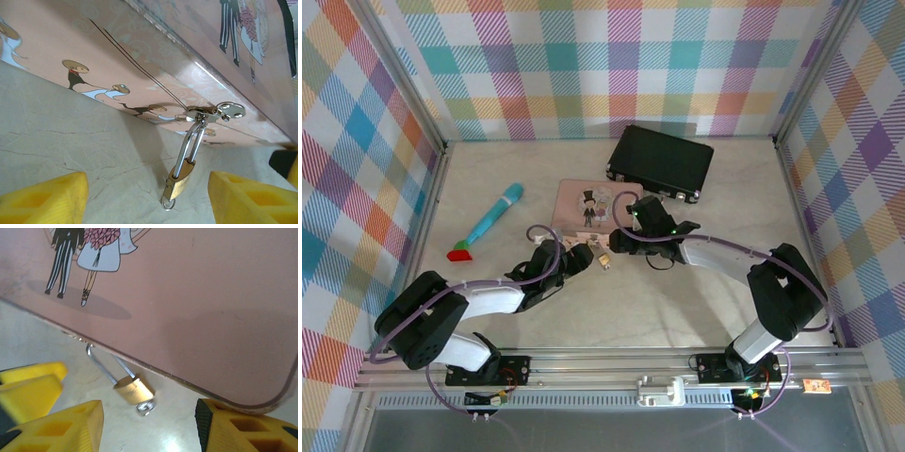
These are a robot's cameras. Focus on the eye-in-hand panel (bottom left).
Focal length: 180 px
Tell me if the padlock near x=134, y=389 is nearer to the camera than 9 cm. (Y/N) N.
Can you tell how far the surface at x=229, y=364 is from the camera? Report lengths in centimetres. 7.0 cm.
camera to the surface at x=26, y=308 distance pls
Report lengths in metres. 0.143 m.
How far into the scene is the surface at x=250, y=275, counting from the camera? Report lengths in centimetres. 6.7 cm.
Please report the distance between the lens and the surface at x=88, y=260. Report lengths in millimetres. 111 mm.
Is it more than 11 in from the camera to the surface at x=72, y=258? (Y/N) N.
